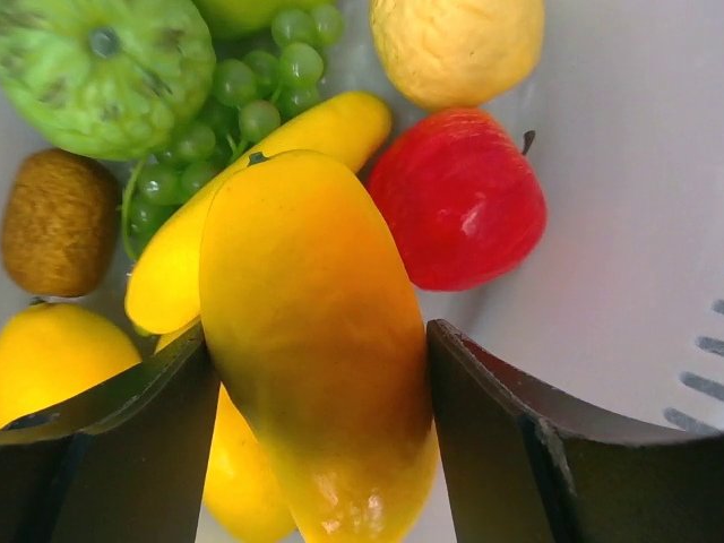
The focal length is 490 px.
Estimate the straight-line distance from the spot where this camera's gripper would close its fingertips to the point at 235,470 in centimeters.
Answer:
9.5

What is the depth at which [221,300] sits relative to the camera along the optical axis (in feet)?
0.382

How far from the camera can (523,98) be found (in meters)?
0.240

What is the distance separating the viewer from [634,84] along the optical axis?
0.652ft

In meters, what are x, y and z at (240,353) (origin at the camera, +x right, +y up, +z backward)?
(-0.029, -0.020, -0.115)

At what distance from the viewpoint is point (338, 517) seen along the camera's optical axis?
0.118 metres

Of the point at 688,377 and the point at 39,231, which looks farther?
the point at 39,231

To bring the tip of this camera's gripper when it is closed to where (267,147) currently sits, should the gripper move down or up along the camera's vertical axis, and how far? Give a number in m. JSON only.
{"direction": "up", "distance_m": 0.066}

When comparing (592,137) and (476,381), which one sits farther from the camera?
(592,137)

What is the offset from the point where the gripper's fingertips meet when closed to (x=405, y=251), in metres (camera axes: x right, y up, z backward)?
(0.028, 0.026, -0.051)

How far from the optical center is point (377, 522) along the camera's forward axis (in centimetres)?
12.0

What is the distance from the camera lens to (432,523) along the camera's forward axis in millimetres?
219

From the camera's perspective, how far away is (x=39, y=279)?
0.634 ft

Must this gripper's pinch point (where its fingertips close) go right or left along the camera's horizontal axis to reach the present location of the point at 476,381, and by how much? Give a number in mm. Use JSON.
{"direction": "right", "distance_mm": 34}

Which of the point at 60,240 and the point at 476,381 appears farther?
the point at 60,240

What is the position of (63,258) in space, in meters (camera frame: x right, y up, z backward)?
(-0.123, 0.005, -0.193)

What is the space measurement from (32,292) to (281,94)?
5.36 inches

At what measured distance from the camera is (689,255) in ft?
0.544

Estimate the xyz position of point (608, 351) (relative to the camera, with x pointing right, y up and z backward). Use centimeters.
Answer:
(8.9, -2.9, -18.2)

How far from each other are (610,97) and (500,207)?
0.071 m

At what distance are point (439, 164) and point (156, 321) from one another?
12.4 centimetres

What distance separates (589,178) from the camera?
21.3 cm

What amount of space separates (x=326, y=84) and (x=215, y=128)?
7.2 cm

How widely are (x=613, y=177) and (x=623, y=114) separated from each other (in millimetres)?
25

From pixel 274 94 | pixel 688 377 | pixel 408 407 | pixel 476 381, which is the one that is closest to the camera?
pixel 476 381

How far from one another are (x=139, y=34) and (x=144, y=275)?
82 millimetres

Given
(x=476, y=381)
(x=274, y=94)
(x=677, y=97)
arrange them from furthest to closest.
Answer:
(x=274, y=94), (x=677, y=97), (x=476, y=381)
